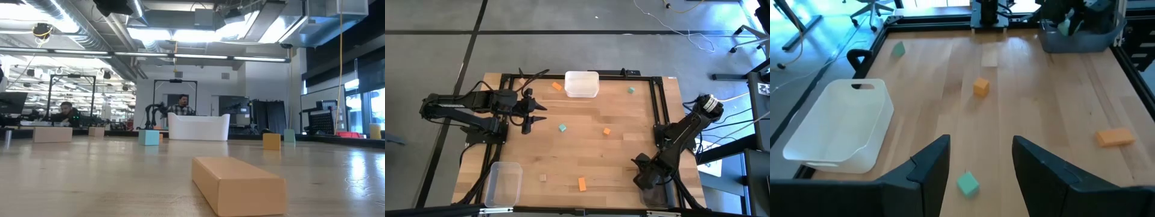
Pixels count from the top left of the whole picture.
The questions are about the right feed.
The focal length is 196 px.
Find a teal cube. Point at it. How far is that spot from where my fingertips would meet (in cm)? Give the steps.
Where the fingertips would meet: at (982, 145), depth ~ 11.0 cm
Teal cube: at (967, 185), depth ~ 34.1 cm
Forward = object depth - fingertip depth = 34.1 - 11.0 = 23.1 cm
Right of the fingertips ~ -0.4 cm
Down from the fingertips ~ 11.0 cm
Total distance = sqrt(forward**2 + right**2 + down**2) = sqrt(23.1**2 + (-0.4)**2 + 11.0**2) = 25.6 cm
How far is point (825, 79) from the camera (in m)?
2.133
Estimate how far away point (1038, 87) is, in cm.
50.0
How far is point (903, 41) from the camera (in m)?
0.684
